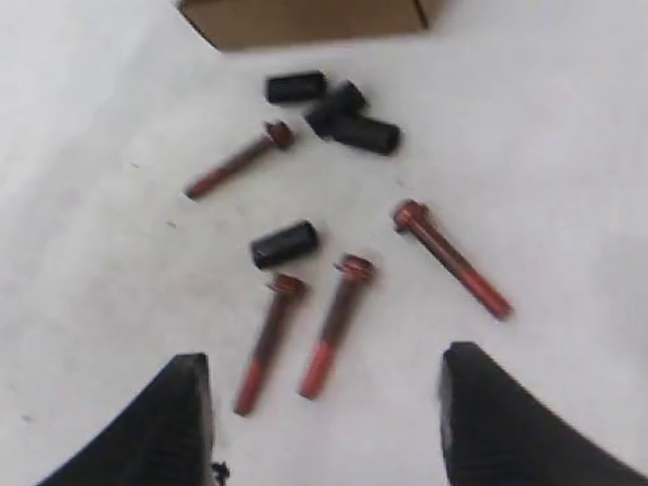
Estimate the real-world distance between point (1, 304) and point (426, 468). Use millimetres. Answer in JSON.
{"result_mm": 269}

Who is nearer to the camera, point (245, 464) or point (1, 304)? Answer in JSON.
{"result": "point (245, 464)"}

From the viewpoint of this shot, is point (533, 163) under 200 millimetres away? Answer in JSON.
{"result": false}

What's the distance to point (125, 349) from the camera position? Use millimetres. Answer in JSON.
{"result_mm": 350}

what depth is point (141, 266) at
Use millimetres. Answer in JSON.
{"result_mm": 360}

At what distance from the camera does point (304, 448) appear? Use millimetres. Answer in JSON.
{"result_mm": 299}

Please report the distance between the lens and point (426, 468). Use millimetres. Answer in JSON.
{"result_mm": 275}

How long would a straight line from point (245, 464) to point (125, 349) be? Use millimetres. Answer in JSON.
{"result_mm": 94}

